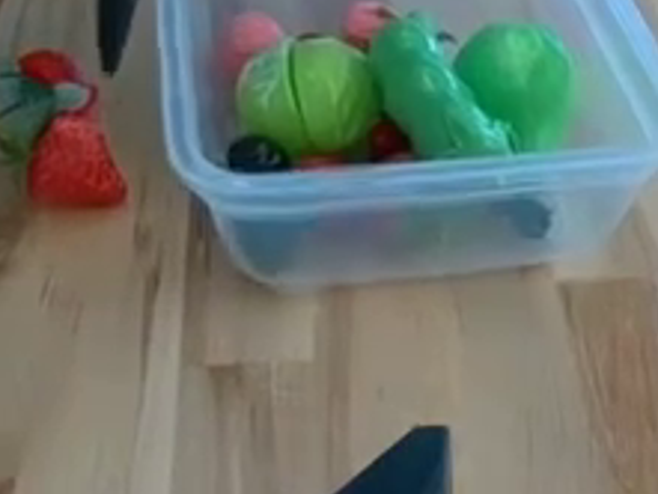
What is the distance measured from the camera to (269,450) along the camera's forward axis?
0.297 meters

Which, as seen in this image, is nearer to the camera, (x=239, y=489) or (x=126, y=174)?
(x=239, y=489)

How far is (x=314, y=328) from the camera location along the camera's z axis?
330 mm

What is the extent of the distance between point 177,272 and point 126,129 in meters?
0.081

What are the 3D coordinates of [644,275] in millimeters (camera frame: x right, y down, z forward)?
(117, 10, 346)

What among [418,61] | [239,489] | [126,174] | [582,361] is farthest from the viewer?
[126,174]

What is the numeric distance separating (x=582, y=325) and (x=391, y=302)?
0.067 meters

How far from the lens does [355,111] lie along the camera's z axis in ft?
1.163

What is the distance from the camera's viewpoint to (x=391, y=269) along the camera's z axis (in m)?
0.339

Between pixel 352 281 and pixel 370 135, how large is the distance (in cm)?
5.7

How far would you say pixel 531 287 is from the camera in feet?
1.125

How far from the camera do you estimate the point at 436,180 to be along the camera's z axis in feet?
0.956

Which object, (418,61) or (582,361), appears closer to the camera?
(582,361)

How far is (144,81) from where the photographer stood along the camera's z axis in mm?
421

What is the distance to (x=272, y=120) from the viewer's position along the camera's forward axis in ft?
1.175

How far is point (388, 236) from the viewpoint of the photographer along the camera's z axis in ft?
1.060

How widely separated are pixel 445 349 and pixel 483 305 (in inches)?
0.98

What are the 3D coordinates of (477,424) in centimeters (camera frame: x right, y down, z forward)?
(4.8, 5.6, 30.3)

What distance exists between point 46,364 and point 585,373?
174 mm

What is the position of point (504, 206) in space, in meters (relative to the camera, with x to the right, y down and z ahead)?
(0.059, -0.013, 0.316)

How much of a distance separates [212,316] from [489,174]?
107 millimetres

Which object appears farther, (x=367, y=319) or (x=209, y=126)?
(x=209, y=126)

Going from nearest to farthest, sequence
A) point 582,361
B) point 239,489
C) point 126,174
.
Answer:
point 239,489, point 582,361, point 126,174
